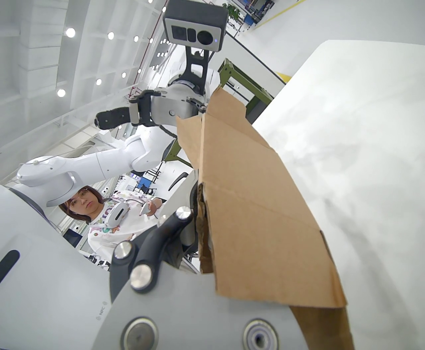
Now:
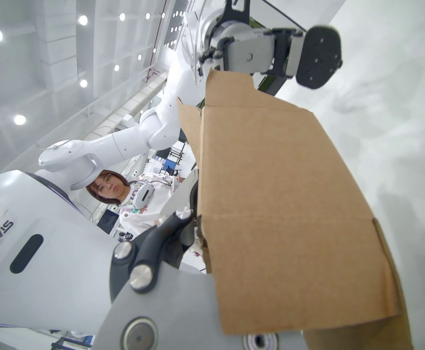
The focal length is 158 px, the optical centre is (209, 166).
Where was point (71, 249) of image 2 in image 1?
[46, 266]
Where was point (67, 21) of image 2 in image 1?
[54, 31]
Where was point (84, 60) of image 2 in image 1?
[65, 71]
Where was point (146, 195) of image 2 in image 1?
[120, 213]
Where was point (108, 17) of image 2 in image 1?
[97, 34]
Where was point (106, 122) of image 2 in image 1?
[80, 134]
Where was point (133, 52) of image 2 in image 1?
[118, 70]
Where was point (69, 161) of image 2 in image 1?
[49, 177]
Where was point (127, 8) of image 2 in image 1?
[116, 28]
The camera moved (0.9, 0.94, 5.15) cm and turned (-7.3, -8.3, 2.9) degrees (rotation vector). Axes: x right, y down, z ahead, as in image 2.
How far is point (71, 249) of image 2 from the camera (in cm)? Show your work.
Same point in image 1: (46, 266)
Lens distortion: too large to triangulate
Depth ≈ 30.3 cm
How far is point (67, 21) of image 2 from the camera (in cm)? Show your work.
Same point in image 1: (54, 31)
Lens distortion: too large to triangulate
Depth ≈ 295.9 cm
